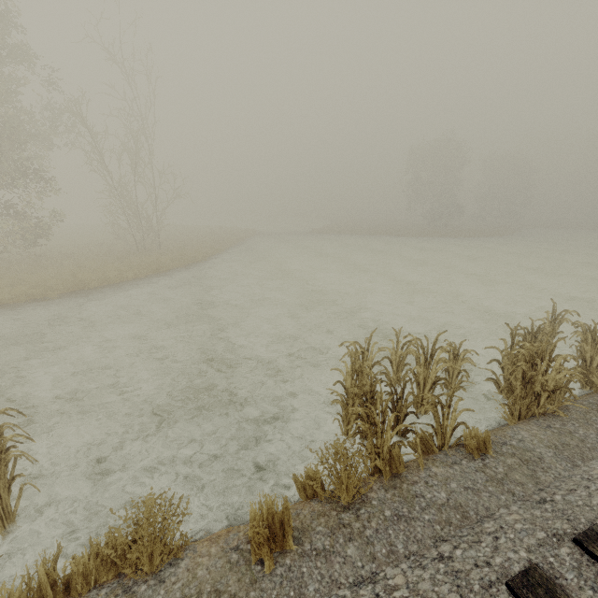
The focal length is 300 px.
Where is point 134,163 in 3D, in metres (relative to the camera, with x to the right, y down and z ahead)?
(-11.25, -9.27, 20.39)

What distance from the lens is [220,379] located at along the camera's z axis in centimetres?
742

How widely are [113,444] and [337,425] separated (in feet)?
13.7

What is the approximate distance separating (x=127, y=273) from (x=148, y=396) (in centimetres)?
1165

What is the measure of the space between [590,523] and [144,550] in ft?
15.2

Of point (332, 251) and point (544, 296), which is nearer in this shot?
point (544, 296)

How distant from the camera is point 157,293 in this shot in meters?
14.0

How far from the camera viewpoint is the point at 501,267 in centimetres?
2052

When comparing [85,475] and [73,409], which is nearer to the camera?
[85,475]

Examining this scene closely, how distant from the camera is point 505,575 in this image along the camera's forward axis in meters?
2.75

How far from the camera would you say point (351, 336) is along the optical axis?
9844mm

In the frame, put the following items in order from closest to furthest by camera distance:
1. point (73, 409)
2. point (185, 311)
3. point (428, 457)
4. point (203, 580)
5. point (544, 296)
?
point (203, 580) → point (428, 457) → point (73, 409) → point (185, 311) → point (544, 296)

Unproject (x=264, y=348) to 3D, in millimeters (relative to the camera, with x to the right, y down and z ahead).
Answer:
(-1025, 1502, 8984)

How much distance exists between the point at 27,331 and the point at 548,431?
14.1 metres

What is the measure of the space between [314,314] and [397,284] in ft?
22.0

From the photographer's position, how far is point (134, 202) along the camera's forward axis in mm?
21203

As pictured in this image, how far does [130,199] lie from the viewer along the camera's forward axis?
21594 mm

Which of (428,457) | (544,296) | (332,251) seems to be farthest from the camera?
(332,251)

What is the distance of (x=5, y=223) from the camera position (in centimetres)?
1673

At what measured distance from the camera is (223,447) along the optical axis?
17.7 ft

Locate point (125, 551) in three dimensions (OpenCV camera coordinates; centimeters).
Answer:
(-177, 258, 305)

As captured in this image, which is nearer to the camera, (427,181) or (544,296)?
(544,296)
